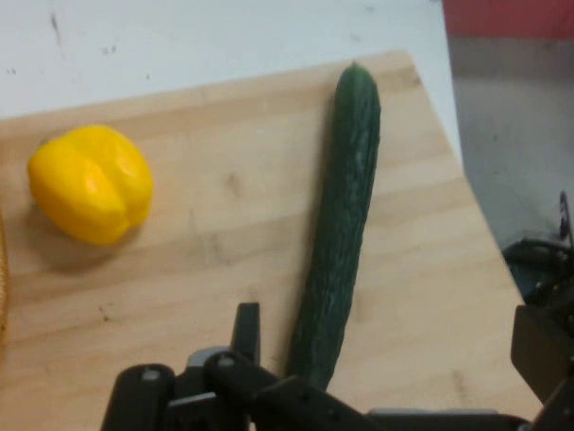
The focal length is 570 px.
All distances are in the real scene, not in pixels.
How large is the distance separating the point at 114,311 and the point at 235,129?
0.571 feet

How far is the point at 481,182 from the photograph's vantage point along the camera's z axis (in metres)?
0.98

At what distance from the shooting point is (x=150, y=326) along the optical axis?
404 millimetres

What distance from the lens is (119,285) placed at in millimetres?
414

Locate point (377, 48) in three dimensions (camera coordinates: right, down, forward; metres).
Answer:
(0.083, -0.153, 0.527)

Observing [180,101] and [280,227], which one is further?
[180,101]

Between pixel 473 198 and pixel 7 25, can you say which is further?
pixel 7 25

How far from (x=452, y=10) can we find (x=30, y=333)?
0.92 m

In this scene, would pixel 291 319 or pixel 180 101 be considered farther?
pixel 180 101

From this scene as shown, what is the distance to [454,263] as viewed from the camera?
0.44 metres

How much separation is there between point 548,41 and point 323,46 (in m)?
0.78

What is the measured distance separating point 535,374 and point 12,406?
0.34m

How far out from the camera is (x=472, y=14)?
1.04m

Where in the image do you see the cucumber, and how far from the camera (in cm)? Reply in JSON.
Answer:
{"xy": [341, 228], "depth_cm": 40.7}

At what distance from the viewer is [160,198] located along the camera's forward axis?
444 mm

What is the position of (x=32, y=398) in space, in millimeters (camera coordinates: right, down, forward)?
(-168, 121, 380)

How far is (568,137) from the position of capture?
1.03 meters

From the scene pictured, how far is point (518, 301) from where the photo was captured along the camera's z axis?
0.43m
